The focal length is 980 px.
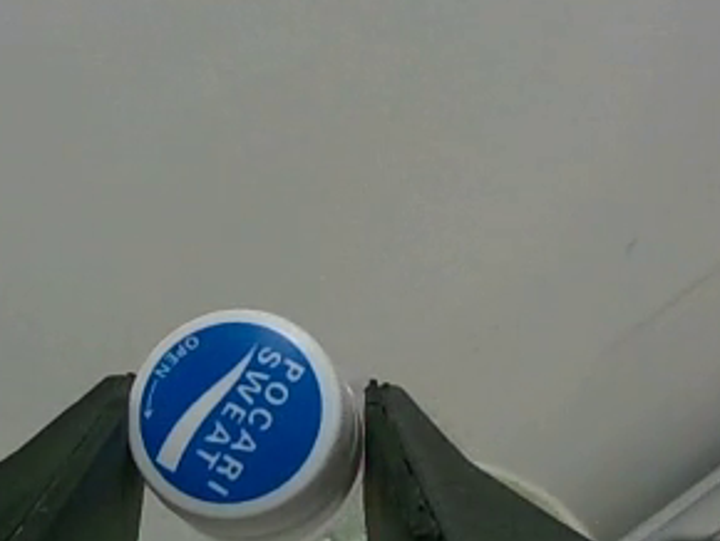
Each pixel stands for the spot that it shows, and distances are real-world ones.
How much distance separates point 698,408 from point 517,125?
1.019 feet

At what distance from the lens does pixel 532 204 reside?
1.913ft

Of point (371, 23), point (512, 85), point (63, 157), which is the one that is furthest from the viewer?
point (512, 85)

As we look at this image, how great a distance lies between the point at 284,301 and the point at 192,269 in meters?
0.059

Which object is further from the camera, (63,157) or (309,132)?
(309,132)

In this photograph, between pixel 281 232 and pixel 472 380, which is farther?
pixel 472 380

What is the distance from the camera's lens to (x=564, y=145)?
57.9cm

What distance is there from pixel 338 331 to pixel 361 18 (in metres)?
0.171

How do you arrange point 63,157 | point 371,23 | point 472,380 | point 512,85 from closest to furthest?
point 63,157 → point 371,23 → point 512,85 → point 472,380

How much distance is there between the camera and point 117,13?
1.370 ft

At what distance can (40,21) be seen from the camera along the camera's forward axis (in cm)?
40.2

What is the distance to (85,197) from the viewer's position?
0.441 m

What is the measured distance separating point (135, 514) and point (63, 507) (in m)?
0.044

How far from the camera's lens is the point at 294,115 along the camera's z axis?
18.91 inches

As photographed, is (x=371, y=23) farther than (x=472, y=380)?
No

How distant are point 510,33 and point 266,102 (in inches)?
5.74

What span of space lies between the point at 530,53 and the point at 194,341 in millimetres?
450

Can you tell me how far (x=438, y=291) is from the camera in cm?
57.2

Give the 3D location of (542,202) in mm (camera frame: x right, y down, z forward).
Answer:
(107, -40, 587)

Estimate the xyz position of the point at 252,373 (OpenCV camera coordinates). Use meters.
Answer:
(-0.014, 0.013, 0.123)

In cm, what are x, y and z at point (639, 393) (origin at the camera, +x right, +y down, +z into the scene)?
(19.6, 8.7, 70.0)

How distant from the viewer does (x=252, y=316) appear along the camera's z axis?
0.417 ft

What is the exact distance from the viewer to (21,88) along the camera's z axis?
16.07 inches
